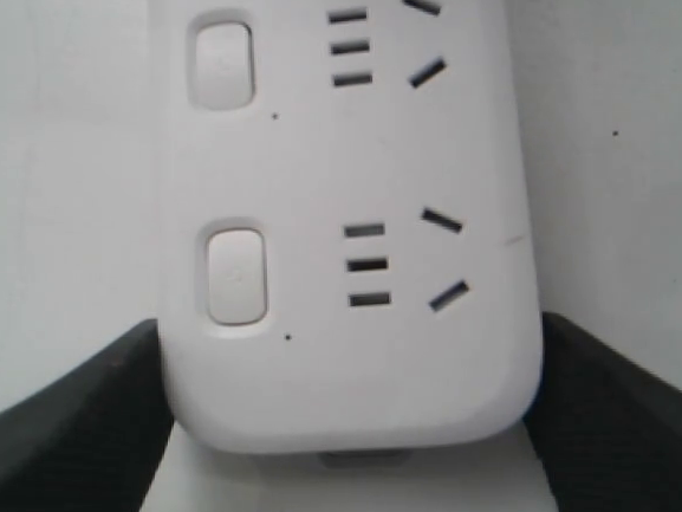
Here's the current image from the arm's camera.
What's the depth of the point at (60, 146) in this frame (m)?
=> 0.147m
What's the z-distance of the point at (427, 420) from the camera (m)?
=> 0.099m
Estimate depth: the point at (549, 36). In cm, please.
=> 13.3cm
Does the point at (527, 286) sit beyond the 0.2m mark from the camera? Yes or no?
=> No
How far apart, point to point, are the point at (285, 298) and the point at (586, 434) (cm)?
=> 5.5cm
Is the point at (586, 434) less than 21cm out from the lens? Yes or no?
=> Yes
